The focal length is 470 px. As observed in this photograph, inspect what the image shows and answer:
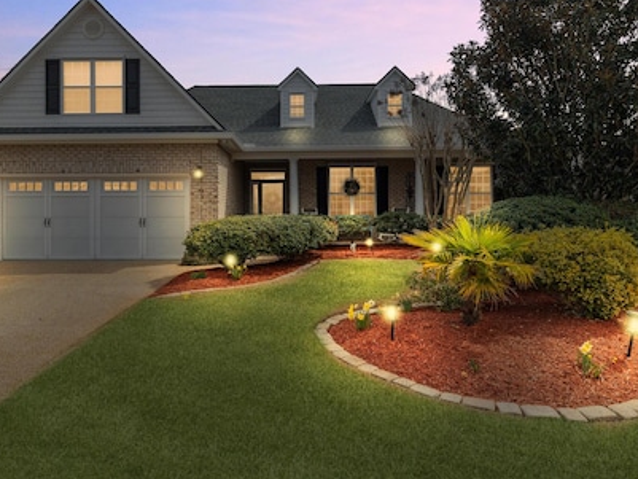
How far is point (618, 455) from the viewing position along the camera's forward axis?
354cm

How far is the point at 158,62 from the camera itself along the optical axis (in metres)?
13.2

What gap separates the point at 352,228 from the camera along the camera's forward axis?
15588 mm

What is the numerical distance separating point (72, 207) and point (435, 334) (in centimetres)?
1167

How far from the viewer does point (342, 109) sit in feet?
61.7

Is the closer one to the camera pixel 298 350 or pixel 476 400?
pixel 476 400

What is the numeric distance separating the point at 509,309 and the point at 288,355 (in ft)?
10.8

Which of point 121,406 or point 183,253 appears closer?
point 121,406

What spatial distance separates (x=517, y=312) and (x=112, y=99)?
12149 mm

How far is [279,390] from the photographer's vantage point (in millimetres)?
4481

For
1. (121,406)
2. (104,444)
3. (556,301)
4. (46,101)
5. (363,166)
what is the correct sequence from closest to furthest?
(104,444), (121,406), (556,301), (46,101), (363,166)

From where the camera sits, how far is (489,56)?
936 cm

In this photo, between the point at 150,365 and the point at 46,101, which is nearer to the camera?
the point at 150,365

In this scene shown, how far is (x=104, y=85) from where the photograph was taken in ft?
43.7

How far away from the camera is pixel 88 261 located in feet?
43.5

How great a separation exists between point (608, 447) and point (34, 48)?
604 inches

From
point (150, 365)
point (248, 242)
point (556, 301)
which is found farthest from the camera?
point (248, 242)

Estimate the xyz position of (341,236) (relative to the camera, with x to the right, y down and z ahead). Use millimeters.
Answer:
(715, -132, 15821)

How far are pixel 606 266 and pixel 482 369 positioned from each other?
2238 mm

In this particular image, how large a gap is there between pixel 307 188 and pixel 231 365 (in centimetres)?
1298

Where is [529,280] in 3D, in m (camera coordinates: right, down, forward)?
(2.51, 0.48, 5.84)

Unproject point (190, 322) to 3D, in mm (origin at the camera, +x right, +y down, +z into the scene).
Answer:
(-1835, 1161, 6677)

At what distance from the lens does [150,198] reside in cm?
1347
